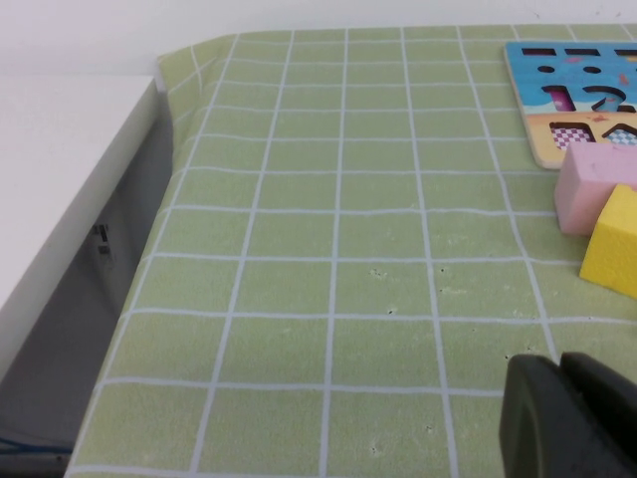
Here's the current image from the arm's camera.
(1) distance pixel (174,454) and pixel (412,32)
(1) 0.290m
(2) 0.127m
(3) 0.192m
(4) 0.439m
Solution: 4
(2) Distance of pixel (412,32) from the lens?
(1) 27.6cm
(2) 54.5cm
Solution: 2
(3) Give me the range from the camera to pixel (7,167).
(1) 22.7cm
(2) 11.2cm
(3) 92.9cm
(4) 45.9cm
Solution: 4
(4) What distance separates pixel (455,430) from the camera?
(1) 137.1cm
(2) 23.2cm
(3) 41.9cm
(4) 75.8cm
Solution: 2
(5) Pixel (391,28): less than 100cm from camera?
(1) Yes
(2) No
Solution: 1
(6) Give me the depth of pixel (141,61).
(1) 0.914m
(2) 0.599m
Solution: 2
